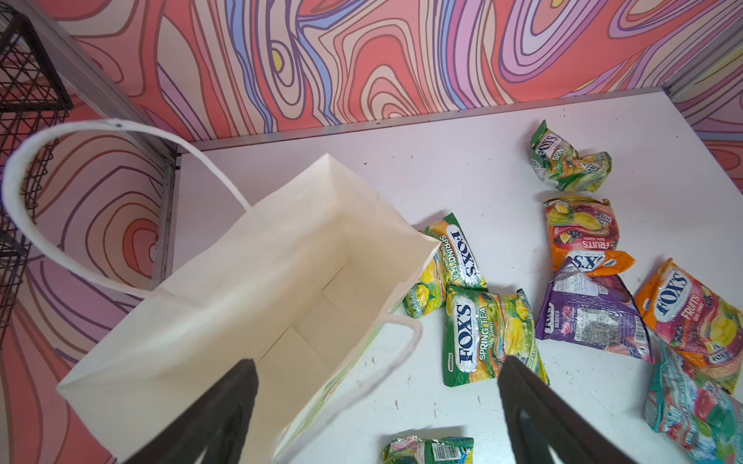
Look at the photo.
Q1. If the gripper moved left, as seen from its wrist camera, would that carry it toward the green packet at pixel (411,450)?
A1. no

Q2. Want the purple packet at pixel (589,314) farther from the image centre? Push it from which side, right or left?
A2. left

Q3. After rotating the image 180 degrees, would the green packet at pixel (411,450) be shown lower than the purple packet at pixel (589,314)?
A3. no

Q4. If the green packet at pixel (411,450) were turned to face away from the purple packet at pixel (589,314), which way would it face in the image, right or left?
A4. left

